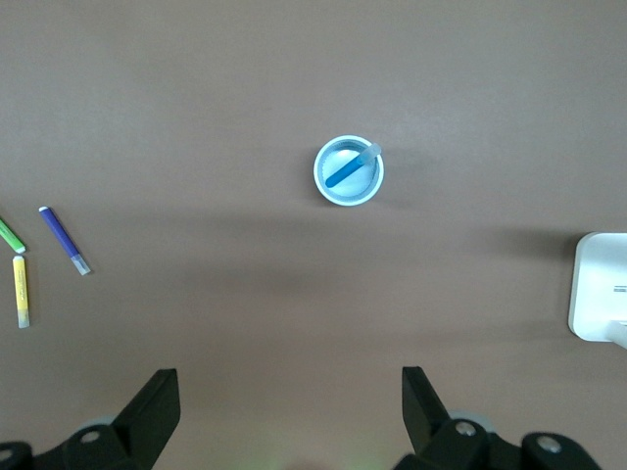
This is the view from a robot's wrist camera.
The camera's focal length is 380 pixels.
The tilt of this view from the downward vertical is 13 deg.
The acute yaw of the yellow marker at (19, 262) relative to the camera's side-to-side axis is 84 deg.
